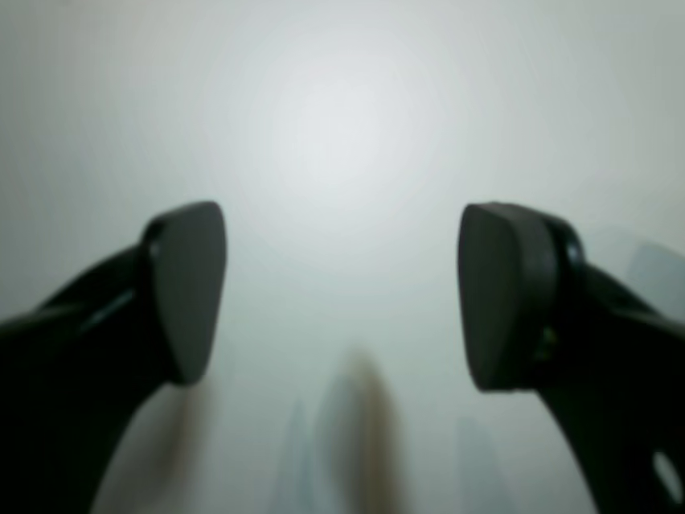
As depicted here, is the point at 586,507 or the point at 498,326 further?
the point at 586,507

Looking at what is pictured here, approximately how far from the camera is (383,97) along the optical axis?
199mm

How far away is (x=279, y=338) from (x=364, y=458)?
59 mm

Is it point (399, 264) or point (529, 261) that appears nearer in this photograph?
point (529, 261)

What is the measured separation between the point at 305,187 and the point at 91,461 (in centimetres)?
13.9

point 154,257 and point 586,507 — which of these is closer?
point 154,257

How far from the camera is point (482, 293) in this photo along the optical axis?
89 mm

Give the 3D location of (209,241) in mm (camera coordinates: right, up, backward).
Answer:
(-30, 3, -99)

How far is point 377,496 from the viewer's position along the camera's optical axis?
0.174m

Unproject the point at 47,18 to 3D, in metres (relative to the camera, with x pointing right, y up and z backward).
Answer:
(-0.131, 0.106, -0.194)

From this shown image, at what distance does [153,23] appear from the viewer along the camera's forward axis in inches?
7.77

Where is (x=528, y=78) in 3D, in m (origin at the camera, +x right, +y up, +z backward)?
(0.088, 0.085, -0.206)

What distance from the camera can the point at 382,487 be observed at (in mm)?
175

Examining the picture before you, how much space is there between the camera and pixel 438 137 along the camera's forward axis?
0.650 ft

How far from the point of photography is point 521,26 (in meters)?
0.210

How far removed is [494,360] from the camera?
8.3 centimetres

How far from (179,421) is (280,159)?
115mm

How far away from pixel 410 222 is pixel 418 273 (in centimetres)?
2.3

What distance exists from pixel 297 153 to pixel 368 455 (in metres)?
0.130

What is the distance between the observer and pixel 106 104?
0.190m

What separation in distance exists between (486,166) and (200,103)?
0.131 m
